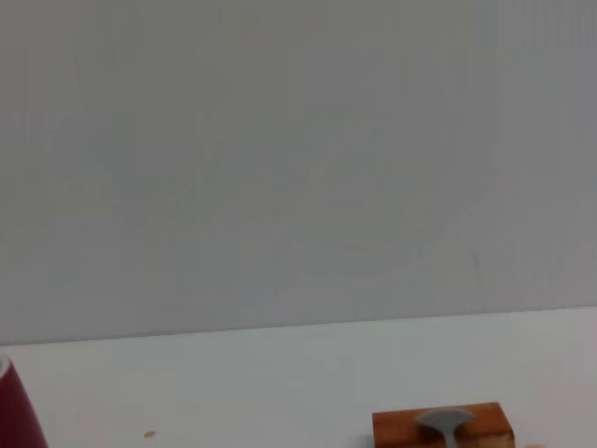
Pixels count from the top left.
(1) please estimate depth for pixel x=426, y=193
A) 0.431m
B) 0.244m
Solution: A
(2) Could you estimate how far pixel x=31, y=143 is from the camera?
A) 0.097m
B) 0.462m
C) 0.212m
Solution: B
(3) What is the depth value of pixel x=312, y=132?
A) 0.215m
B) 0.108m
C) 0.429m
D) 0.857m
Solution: C
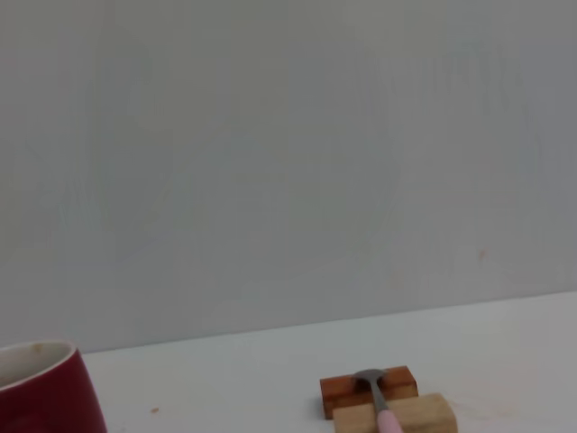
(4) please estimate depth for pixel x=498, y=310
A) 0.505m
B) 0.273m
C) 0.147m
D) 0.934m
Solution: A
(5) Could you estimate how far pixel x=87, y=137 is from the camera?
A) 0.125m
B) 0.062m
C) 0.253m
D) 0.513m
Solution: D
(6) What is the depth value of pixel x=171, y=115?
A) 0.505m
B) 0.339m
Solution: A
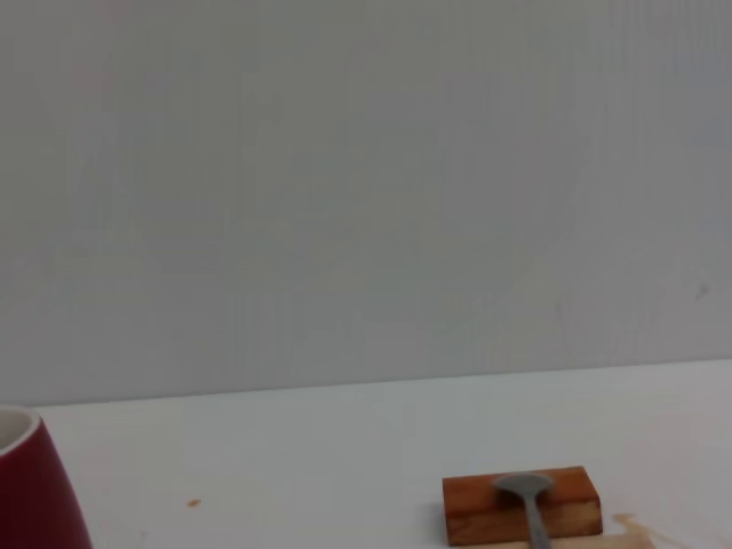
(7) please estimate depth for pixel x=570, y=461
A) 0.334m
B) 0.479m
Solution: A
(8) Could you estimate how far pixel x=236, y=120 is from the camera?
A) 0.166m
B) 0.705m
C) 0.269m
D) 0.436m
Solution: D
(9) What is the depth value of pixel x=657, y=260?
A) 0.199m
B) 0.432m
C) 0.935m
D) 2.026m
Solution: B
